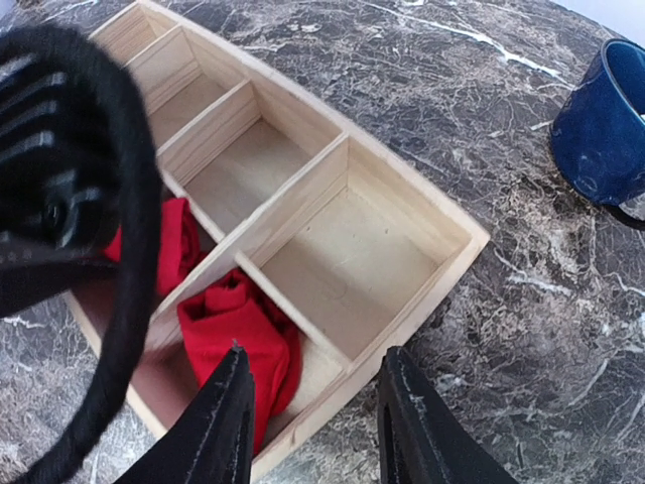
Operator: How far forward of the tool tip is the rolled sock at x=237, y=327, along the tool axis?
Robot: 0.046 m
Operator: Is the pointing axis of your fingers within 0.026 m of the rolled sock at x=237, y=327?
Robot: nope
